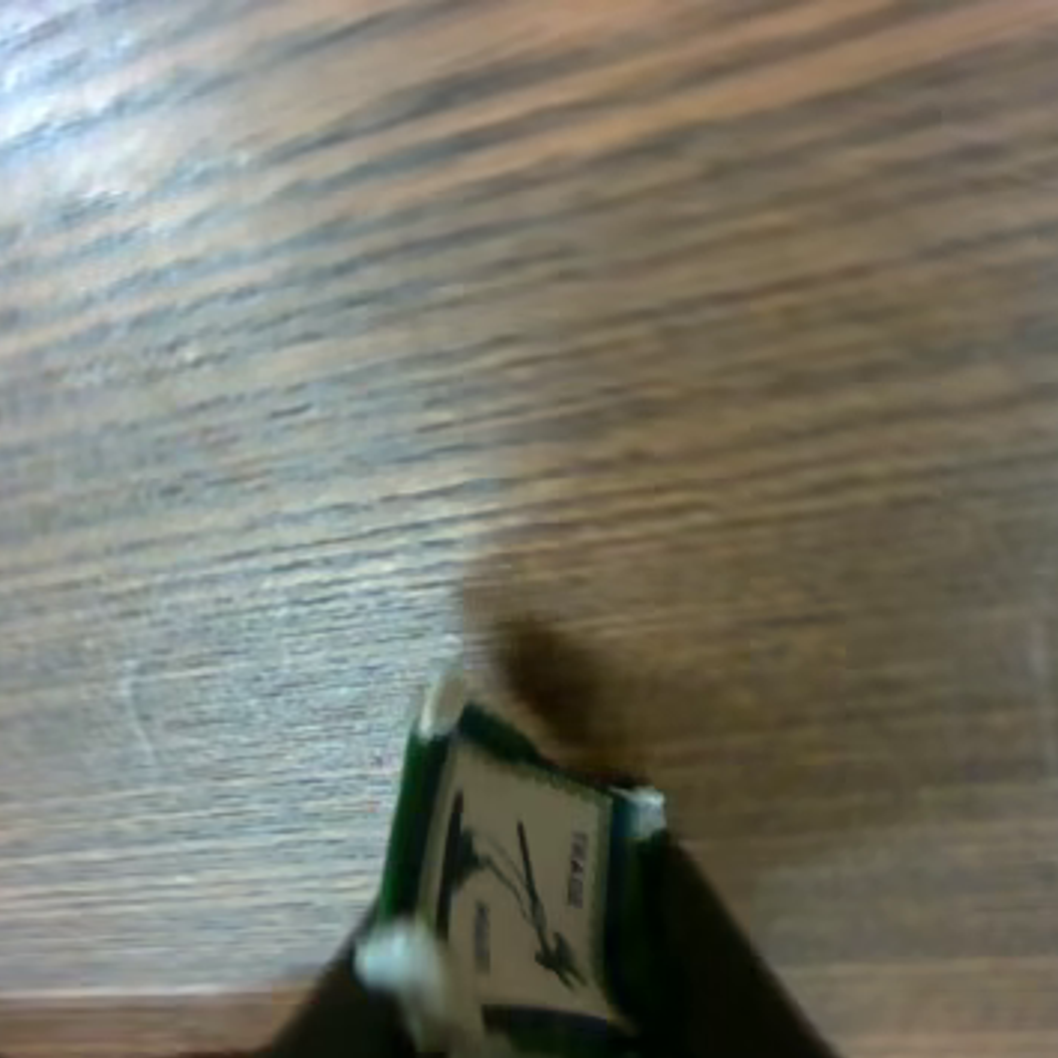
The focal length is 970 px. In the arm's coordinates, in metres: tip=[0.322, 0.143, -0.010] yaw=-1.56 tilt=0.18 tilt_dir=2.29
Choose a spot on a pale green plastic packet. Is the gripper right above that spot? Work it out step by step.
Pale green plastic packet: at (503, 945)
Spot straight below the gripper: (554, 855)
Error right in the picture: about 0.000 m
Error up in the picture: about 0.018 m, after correcting for the viewing angle (in raw pixels, the point is below the landing spot)
Picture right, in the arm's axes = (cos(yaw), sin(yaw)) = (cos(-1.56), sin(-1.56)) = (0.011, -1.000)
Picture up, in the arm's axes = (-sin(yaw), cos(yaw)) = (1.000, 0.011)
Move = error right * picture right + error up * picture up = 0.000 * (0.011, -1.000) + 0.018 * (1.000, 0.011) = (0.018, 0.000) m
Goal = tip + move = (0.322, 0.143) + (0.018, 0.000) = (0.340, 0.143) m
Distance to move = sqrt(0.018^2 + 0.000^2) = 0.018 m
Lined up (within 0.02 m)? 0.018 < 0.02, so yes
